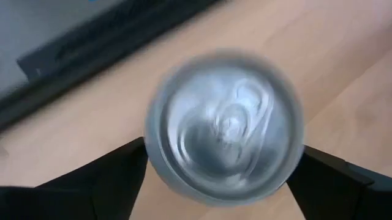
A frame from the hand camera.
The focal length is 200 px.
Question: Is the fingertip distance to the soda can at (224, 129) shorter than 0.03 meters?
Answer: No

